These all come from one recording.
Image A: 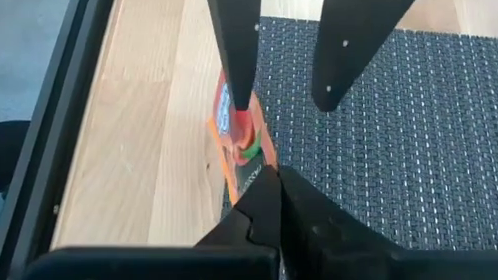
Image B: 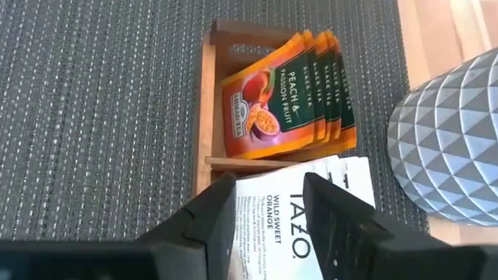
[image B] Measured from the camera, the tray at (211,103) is one hundred sixty-five millimetres away.
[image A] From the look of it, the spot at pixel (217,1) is eighty-three millimetres from the camera.
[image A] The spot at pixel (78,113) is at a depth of one hundred eighty-six millimetres.
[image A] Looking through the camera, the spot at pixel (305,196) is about eighty-one millimetres away.
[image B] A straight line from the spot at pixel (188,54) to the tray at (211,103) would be eighty millimetres long.
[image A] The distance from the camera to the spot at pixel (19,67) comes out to one thousand thirty-six millimetres.
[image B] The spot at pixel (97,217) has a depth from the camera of one hundred seventy-four millimetres.
